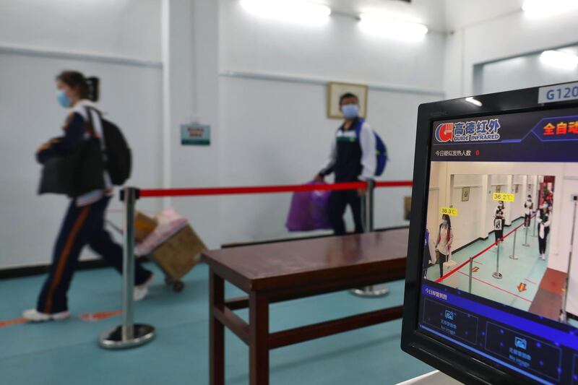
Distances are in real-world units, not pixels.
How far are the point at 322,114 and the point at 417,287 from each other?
507 centimetres

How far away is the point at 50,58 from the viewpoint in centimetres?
412

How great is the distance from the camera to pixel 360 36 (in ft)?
19.2

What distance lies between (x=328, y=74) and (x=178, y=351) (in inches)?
162

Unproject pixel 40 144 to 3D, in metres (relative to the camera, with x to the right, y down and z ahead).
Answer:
(-2.35, -0.46, 4.15)

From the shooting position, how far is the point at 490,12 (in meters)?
5.78

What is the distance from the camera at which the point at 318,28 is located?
551cm

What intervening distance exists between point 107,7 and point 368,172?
10.0ft

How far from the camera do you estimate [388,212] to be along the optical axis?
20.3ft

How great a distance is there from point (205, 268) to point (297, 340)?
319 centimetres

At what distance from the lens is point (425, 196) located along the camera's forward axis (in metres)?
0.66

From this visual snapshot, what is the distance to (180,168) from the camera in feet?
14.8

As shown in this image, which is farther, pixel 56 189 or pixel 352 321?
pixel 56 189

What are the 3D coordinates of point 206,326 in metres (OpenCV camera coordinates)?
(-0.54, 0.88, 2.90)

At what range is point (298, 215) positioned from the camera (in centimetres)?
507

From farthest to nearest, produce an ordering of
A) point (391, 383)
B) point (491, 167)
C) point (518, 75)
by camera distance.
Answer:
1. point (518, 75)
2. point (391, 383)
3. point (491, 167)

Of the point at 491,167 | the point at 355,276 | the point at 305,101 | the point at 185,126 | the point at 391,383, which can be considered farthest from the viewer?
the point at 305,101

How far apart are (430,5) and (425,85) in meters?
1.13

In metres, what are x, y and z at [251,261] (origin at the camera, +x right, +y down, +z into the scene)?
(-0.13, 0.24, 1.54)

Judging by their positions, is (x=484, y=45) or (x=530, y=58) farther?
(x=530, y=58)

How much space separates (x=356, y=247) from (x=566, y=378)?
1351mm

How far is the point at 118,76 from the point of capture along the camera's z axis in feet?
14.5
